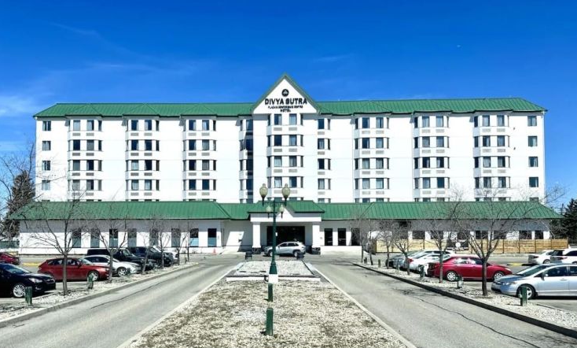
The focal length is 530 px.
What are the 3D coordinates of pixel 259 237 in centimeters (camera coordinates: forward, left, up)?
(6312, 339, -749)

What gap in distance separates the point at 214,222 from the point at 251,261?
20007 mm

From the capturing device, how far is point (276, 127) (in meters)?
69.6

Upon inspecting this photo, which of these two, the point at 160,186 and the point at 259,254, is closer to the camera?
the point at 259,254

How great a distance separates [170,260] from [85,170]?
34.5 m

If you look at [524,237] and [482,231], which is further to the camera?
[524,237]

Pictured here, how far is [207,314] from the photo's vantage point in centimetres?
1667

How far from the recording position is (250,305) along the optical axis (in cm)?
1862

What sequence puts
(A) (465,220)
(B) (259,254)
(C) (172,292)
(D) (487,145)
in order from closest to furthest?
(C) (172,292)
(A) (465,220)
(B) (259,254)
(D) (487,145)

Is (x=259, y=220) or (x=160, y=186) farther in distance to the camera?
(x=160, y=186)

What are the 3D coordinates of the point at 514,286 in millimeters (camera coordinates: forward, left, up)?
(21990, -9301, -4643)

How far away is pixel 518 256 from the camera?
5816 cm

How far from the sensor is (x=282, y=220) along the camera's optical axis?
203 feet

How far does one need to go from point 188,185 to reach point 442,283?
5066cm

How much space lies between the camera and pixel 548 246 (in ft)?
199

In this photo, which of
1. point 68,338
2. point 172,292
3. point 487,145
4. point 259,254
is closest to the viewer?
point 68,338

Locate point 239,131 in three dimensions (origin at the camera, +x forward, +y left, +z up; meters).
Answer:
(73.87, 6.80, 5.93)

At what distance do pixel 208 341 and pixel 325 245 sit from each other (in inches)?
2159

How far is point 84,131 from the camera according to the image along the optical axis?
73.0 meters

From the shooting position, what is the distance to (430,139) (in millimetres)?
72648

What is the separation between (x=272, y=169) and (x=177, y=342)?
56807 millimetres

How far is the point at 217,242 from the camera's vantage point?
63.2m

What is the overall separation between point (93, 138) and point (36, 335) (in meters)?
63.4
